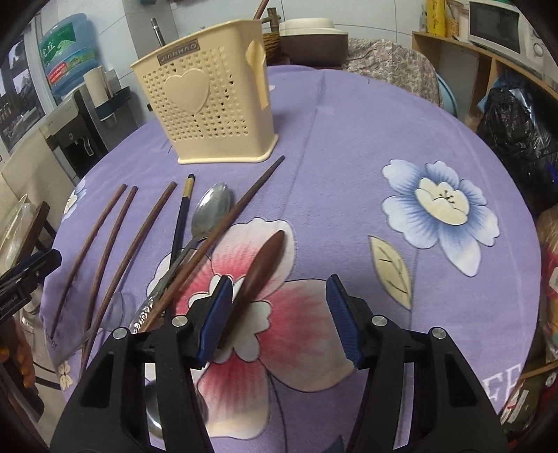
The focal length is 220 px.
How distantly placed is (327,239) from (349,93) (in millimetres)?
332

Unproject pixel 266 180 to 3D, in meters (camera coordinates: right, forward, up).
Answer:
(-0.012, 0.211, 0.044)

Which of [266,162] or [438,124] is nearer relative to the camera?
[266,162]

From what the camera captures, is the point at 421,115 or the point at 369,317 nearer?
the point at 369,317

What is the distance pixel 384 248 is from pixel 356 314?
0.08 metres

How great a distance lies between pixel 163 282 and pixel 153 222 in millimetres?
85

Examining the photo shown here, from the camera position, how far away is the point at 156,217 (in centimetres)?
20.4

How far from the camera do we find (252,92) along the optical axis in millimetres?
173

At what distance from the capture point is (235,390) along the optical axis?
0.330ft

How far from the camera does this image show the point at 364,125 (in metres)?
0.26

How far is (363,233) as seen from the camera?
15.8 centimetres

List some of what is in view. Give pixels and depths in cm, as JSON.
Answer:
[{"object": "brown wooden spoon", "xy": [260, 272], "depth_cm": 14.5}, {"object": "metal spoon", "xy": [213, 209], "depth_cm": 17.8}]

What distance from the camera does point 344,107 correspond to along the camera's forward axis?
0.30 meters

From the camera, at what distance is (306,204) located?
0.605 feet

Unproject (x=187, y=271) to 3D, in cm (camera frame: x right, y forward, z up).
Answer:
(-6.9, 14.9, -3.6)

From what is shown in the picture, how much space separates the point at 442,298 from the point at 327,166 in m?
0.17

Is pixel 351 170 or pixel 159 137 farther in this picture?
pixel 159 137

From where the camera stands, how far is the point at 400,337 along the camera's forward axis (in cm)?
6.4
